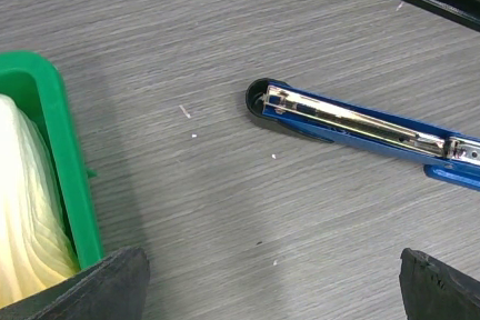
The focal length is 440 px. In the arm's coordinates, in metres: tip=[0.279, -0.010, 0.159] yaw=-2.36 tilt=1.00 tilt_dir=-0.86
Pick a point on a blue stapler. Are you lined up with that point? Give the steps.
Blue stapler: at (455, 158)
Where the gripper would land if lowered straight down: (247, 259)
Error right in the image ~ 0.136 m
Error up in the image ~ 0.068 m
Image right, in the arm's axes = (cos(yaw), sin(yaw)) = (cos(-2.36), sin(-2.36)) = (-0.710, -0.704)
Image up, in the arm's axes = (-sin(yaw), cos(yaw)) = (0.704, -0.710)
Move = error right * image right + error up * image up = 0.136 * (-0.710, -0.704) + 0.068 * (0.704, -0.710) = (-0.049, -0.144) m
New position = tip + move = (0.279, -0.010) + (-0.049, -0.144) = (0.230, -0.154) m
Length of the move = sqrt((-0.049)**2 + (-0.144)**2) = 0.152 m
Lined up (within 0.02 m)? 0.152 >= 0.02, so no
